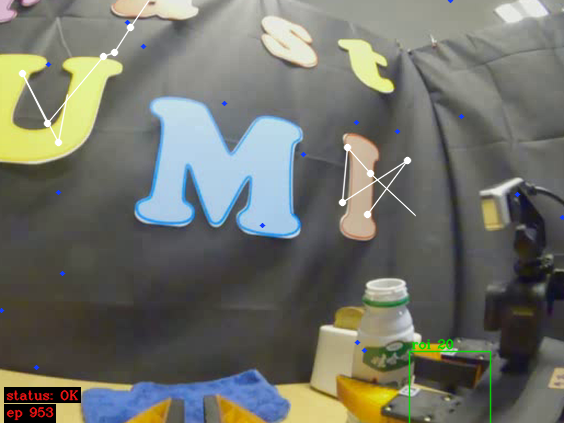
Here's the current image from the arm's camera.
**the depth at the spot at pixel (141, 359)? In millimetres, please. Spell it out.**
six hundred three millimetres

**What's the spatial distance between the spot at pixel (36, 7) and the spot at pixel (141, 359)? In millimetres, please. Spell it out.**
one thousand sixty-three millimetres

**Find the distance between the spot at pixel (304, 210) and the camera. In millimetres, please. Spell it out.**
eight hundred thirty-three millimetres

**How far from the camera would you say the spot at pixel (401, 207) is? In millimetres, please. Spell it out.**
one thousand eleven millimetres

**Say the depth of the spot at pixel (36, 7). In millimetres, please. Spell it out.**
six hundred thirty millimetres

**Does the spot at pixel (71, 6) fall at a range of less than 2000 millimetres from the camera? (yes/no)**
yes

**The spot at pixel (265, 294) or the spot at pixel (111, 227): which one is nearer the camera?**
the spot at pixel (111, 227)

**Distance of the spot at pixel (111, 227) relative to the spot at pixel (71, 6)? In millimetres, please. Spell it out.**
seven hundred thirty-two millimetres

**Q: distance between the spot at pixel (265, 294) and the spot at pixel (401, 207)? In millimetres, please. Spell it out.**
five hundred twenty-one millimetres

